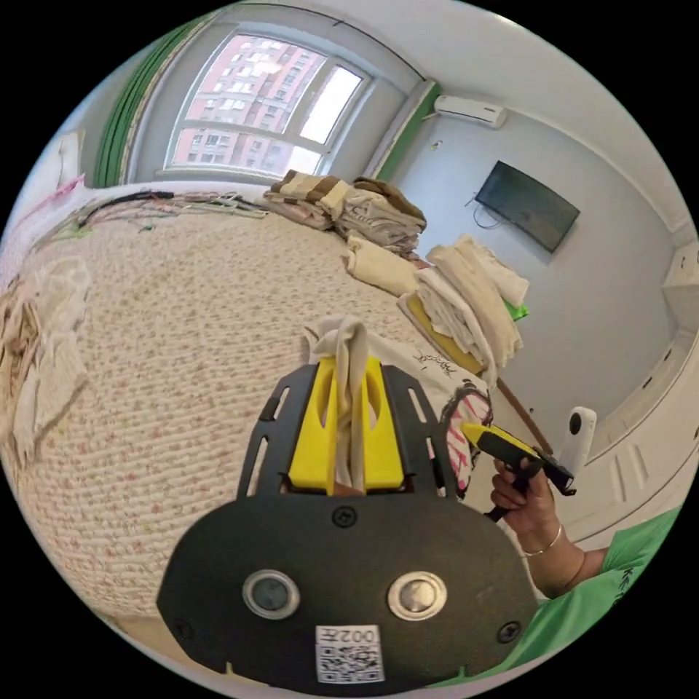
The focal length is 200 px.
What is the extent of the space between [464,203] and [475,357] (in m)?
2.217

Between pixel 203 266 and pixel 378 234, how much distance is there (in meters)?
0.650

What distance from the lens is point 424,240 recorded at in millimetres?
2118

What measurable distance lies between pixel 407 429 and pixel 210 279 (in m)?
0.439

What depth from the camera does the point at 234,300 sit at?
0.325m

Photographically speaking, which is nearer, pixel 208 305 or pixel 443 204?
pixel 208 305

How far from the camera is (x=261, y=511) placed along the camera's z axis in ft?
0.148

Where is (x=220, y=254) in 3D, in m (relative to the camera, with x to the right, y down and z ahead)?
(-0.321, -0.250, 0.406)

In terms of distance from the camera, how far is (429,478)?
6.0 cm

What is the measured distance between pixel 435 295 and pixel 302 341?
35.2cm

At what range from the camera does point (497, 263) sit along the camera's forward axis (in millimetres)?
572

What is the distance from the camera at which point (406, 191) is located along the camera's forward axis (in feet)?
6.793

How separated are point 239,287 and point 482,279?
1.979 ft

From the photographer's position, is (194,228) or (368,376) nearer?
(368,376)

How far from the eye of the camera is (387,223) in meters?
0.713

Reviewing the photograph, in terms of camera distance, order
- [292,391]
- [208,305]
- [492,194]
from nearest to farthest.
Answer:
[292,391], [208,305], [492,194]

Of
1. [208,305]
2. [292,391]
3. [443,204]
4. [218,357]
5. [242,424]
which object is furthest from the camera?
[443,204]

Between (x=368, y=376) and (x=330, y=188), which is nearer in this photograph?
(x=368, y=376)

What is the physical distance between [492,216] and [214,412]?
98.38 inches

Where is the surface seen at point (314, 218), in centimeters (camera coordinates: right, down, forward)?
(-16.1, -58.9, 75.0)

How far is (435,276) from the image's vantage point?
48.1 cm

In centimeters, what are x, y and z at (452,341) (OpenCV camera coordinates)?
(24.8, -3.8, 47.4)

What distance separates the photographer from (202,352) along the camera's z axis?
0.774ft
